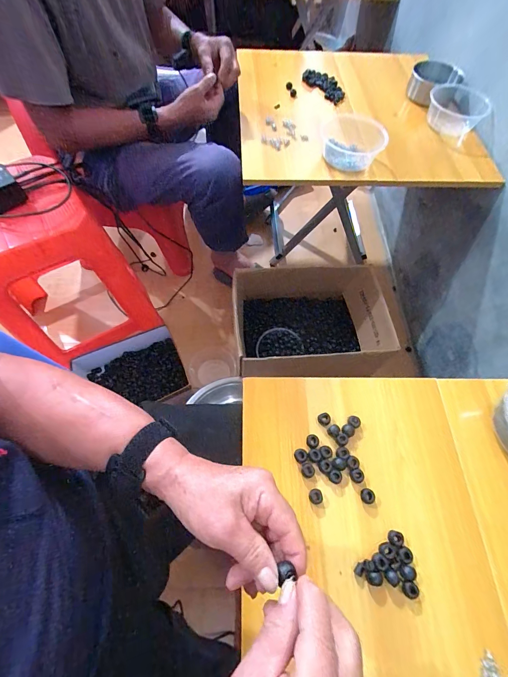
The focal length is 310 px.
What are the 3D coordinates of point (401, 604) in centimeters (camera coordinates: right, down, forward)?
(16.7, 30.0, 35.2)

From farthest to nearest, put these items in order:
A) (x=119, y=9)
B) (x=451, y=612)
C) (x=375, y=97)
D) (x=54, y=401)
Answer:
(x=375, y=97) > (x=119, y=9) > (x=451, y=612) > (x=54, y=401)

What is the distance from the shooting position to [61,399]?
0.290m

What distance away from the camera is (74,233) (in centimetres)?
68.3

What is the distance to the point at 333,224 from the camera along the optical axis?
134.1 centimetres

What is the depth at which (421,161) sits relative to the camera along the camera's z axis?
0.825m

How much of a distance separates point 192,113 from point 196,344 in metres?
0.687

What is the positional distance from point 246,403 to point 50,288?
1.109 meters

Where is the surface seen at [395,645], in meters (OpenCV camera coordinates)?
(0.152, 0.331, 0.335)

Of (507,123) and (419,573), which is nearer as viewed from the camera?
(419,573)

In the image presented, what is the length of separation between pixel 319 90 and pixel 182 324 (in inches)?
33.58

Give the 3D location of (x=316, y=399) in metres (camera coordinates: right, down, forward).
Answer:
(0.092, 0.090, 0.457)

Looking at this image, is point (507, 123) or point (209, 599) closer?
point (209, 599)

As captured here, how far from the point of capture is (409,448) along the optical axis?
0.432 meters

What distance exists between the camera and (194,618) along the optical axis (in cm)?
39.6

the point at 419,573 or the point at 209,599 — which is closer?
the point at 419,573

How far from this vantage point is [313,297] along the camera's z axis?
1.063 metres

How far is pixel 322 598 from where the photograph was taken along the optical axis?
0.209m

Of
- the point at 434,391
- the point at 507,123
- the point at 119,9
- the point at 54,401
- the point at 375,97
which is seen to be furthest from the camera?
the point at 375,97

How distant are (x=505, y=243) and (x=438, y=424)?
541mm

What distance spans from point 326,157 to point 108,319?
0.951 meters

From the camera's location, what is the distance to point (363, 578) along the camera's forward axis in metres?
0.360

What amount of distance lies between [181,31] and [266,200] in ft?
1.951
